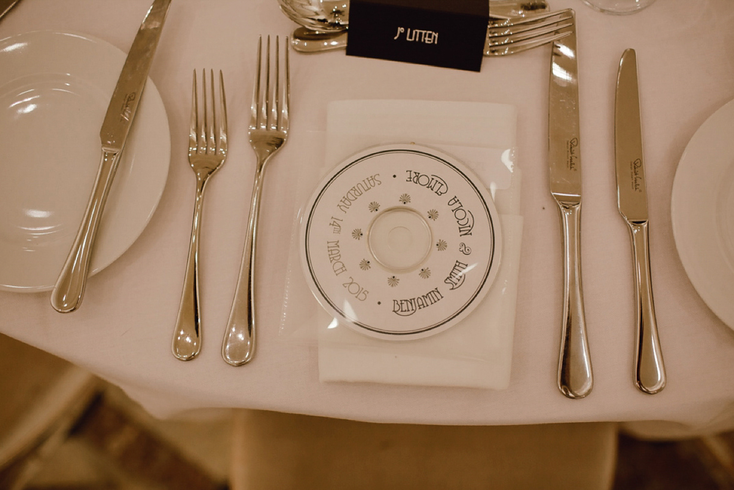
The range from the camera to the folded white napkin seen at (498,309) is 268 millimeters.
Seen from the camera, the spot at (563,241) lies at a depth of 287 millimeters.
The depth of the silver dinner fork seen at (263,148) is 305 millimeters.
The straight-line distance between the silver dinner fork seen at (263,148) and the folded white napkin seen at (498,309) is 175 millimeters.
